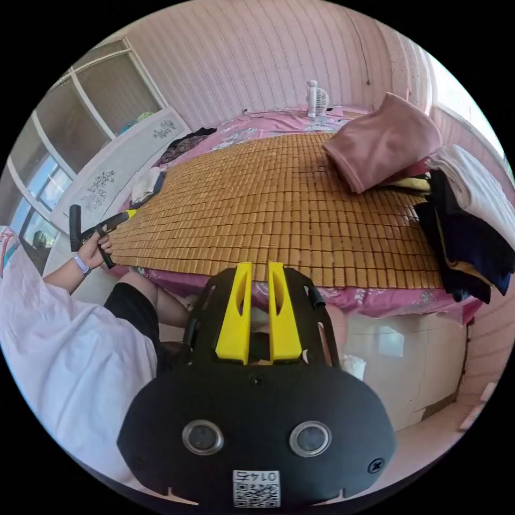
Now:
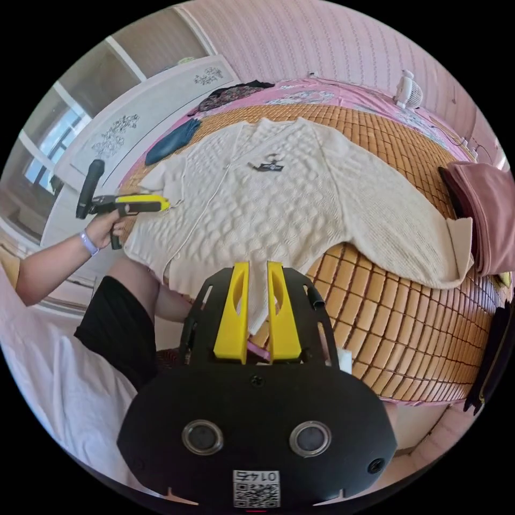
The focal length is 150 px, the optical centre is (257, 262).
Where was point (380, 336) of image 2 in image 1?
[273, 252]
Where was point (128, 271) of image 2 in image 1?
[132, 278]
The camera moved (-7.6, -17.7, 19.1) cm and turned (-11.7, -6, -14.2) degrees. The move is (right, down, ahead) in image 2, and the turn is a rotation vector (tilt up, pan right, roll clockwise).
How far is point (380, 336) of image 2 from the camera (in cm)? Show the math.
Same point in image 1: (273, 252)
Lens distortion: too large to triangulate
Estimated depth ~ 14.6 cm
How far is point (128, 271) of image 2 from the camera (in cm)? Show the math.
Same point in image 1: (132, 278)
Lens distortion: too large to triangulate
Estimated depth ~ 32.3 cm
